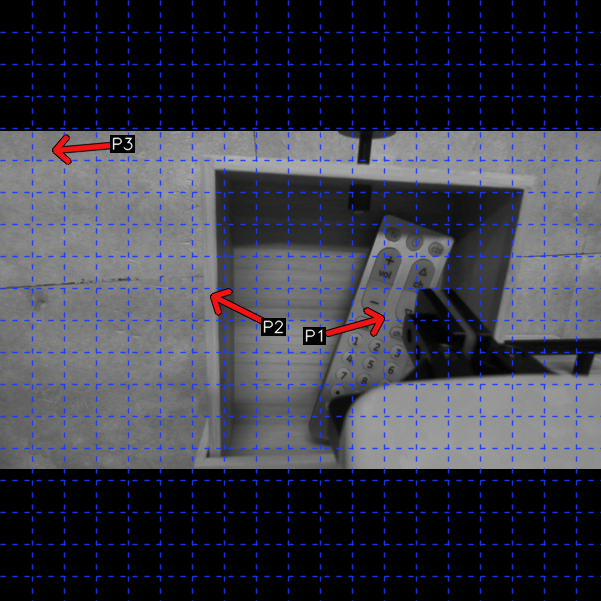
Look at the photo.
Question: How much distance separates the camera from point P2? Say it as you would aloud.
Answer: Sixteen centimetres

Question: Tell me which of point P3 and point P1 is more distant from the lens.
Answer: Point P3

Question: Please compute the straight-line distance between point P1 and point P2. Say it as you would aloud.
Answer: Eleven centimetres

